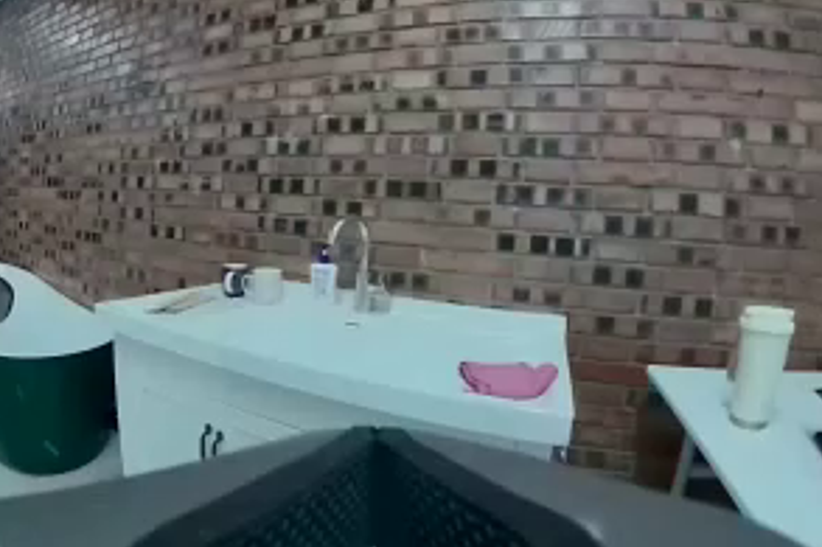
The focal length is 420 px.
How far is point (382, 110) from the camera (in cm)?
114.8
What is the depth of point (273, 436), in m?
0.725
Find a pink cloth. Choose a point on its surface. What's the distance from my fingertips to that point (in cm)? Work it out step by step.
Where the fingertips would meet: pixel (357, 415), depth ≈ 10.7 cm
Pink cloth: pixel (506, 377), depth ≈ 68.0 cm
Forward = object depth - fingertip depth = 68.0 - 10.7 = 57.3 cm
Right of the fingertips ≈ 21.5 cm
Down from the fingertips ≈ 22.2 cm
Straight-line distance = √(forward² + right² + down²) = √(57.3² + 21.5² + 22.2²) = 65.1 cm
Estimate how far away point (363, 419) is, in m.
0.657
